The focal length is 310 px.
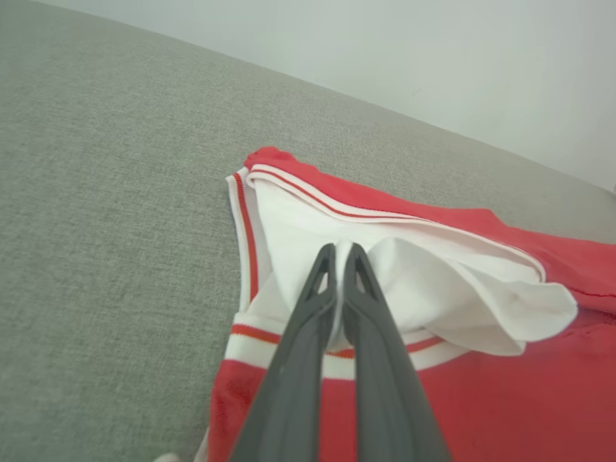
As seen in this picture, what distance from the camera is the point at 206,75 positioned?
0.959 feet

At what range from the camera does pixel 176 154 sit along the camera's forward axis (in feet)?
0.650

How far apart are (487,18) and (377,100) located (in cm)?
20.9

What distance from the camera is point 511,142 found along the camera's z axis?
1.998 feet

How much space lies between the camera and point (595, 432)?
5.60 inches

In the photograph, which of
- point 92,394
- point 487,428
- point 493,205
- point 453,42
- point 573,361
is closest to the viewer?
point 92,394

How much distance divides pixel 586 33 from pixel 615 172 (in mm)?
365

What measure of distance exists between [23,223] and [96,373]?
0.079 metres

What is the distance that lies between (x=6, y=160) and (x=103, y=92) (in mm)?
86

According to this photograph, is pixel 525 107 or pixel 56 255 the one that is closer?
pixel 56 255

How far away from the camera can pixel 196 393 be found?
0.395 ft

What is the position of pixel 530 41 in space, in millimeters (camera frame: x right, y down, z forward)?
(375, -322, 492)

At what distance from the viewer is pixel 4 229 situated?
14.0 cm

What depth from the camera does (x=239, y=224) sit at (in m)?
0.172

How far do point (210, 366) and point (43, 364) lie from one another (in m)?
0.058

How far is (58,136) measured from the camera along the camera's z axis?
0.185 meters

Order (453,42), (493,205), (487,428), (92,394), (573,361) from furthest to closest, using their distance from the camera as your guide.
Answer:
(453,42), (493,205), (573,361), (487,428), (92,394)

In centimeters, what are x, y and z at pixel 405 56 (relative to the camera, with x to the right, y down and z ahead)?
(16.2, -29.0, 51.2)

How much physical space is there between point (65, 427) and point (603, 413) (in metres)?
0.257

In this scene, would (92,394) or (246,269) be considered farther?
(246,269)

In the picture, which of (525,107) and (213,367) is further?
(525,107)

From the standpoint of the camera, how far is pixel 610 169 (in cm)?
65.0

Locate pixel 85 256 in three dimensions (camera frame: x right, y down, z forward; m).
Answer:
(-0.097, 0.011, 0.142)
